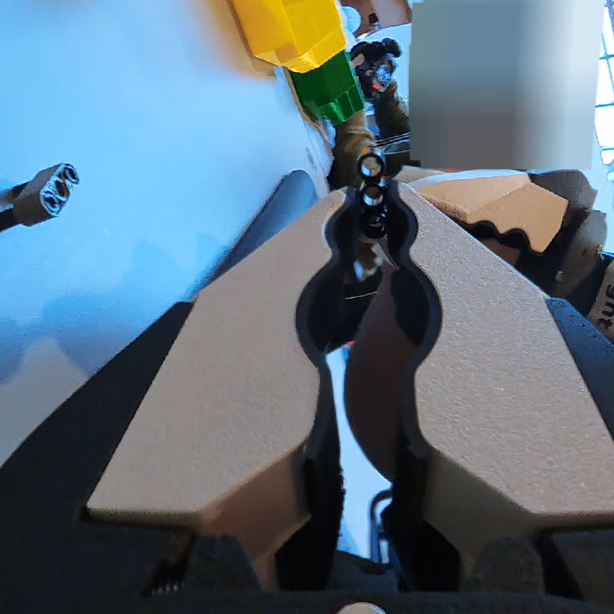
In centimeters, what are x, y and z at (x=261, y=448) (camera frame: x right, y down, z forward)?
(-0.5, 1.7, 7.5)

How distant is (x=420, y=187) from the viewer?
17.2cm

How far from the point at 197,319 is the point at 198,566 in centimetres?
4.1

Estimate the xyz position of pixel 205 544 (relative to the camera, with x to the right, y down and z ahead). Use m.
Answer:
(-0.010, 0.025, 0.066)

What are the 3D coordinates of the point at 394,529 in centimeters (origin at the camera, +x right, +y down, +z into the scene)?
(3.7, 8.5, 23.0)

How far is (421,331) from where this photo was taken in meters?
0.101

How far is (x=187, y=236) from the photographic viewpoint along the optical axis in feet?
0.892

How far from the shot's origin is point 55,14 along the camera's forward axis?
21.4cm

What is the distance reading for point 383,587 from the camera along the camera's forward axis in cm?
31.0

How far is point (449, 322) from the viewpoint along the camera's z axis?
8.9 centimetres

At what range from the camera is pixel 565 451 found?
7.0cm

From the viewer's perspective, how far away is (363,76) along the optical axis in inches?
48.47

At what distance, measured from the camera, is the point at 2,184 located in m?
0.160
